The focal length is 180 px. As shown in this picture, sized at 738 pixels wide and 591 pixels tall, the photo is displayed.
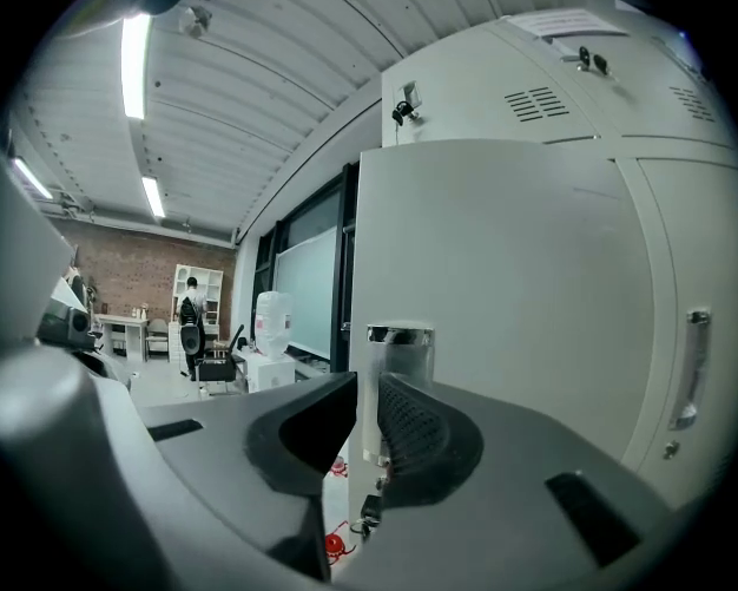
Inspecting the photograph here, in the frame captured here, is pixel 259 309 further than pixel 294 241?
No

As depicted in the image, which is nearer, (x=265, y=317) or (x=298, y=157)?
(x=265, y=317)

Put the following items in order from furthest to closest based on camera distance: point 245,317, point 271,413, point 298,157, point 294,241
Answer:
1. point 245,317
2. point 294,241
3. point 298,157
4. point 271,413

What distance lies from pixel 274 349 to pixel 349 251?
92.8 cm

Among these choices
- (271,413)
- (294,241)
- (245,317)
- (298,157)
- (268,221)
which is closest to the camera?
(271,413)

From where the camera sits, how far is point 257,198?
2421mm

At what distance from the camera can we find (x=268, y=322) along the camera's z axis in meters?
1.143

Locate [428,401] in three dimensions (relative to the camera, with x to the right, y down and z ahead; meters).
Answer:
(0.026, 0.047, 0.071)

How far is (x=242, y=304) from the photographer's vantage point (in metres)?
3.029

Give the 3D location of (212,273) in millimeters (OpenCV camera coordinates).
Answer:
(-3505, -470, 3226)

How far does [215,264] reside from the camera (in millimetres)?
3271

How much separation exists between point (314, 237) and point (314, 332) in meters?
1.045

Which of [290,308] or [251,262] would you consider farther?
[251,262]

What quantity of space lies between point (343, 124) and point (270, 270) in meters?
2.251

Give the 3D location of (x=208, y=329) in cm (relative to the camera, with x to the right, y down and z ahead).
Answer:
(-339.2, 75.5, 298.9)

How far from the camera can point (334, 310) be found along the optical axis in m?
1.352

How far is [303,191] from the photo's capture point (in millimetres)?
1958

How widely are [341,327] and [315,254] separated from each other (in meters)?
0.945

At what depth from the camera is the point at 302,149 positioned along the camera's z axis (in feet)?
4.918

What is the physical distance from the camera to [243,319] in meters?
3.029

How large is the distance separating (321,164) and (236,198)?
6.325ft

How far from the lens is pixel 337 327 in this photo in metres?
1.330

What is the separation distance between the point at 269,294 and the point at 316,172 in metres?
1.386
